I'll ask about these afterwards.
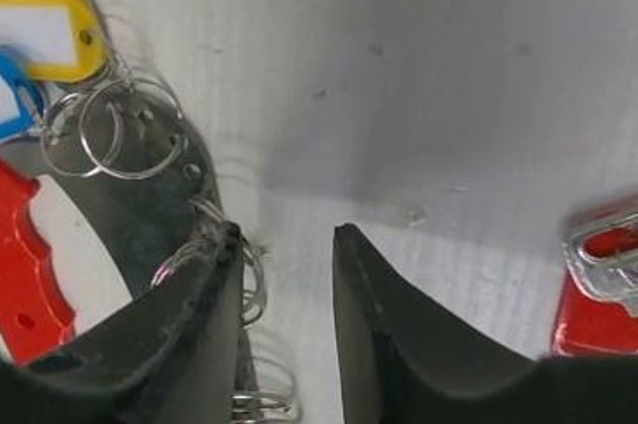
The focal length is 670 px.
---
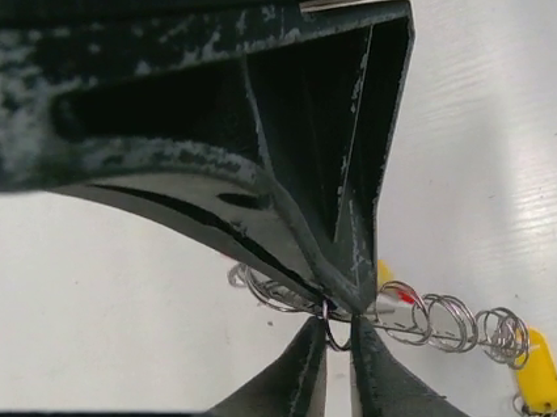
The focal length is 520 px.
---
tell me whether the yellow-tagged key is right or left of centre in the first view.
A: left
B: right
A
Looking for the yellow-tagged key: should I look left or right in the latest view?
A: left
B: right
B
